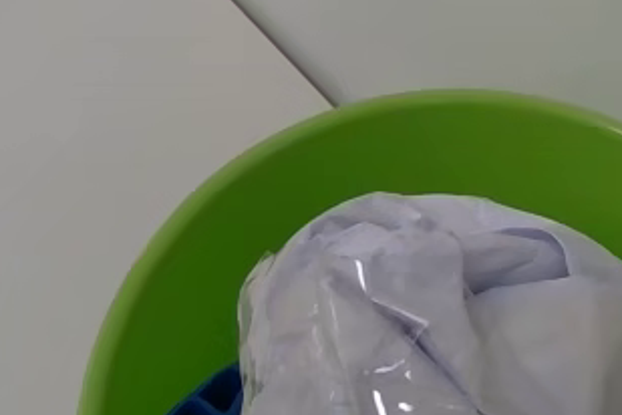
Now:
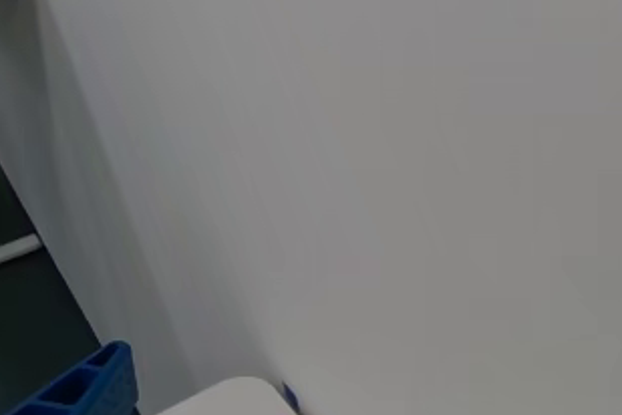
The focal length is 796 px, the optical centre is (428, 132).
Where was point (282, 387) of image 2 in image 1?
out of view
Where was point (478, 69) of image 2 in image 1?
out of view
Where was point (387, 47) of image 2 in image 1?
out of view
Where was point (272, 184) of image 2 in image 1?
out of view
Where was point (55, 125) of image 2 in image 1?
out of view
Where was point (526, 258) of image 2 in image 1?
out of view
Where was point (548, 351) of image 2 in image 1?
out of view
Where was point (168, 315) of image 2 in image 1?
out of view
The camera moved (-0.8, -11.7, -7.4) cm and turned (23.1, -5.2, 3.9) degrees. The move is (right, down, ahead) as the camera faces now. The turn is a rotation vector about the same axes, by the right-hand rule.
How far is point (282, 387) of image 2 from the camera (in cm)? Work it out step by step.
Same point in image 1: out of view, so can't triangulate
Depth ≈ 74.9 cm
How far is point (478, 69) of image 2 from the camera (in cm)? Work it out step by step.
Same point in image 1: out of view, so can't triangulate
Depth ≈ 34.8 cm
